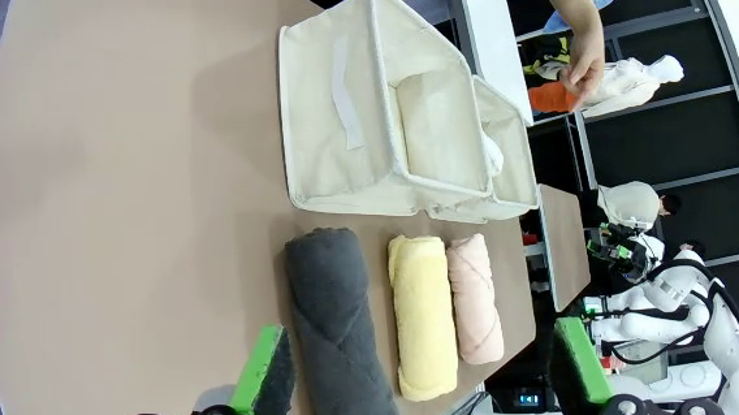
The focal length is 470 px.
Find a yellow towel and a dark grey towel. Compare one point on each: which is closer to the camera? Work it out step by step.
Yellow towel: at (418, 266), depth ≈ 59.5 cm
Dark grey towel: at (351, 396), depth ≈ 40.8 cm
Comparison: 40.8 < 59.5
Answer: dark grey towel
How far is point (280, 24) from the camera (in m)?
0.516
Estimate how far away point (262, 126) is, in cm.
46.5
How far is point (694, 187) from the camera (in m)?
3.952
